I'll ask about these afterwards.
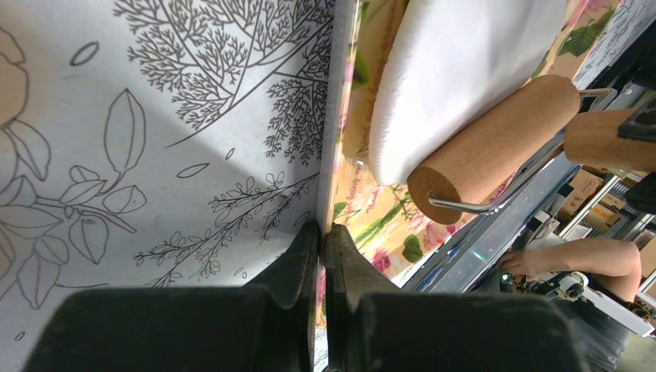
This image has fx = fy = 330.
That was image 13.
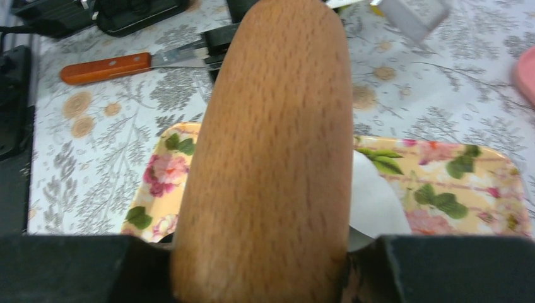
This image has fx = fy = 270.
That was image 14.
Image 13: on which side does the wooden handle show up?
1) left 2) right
2)
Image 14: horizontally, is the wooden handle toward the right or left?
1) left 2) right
1)
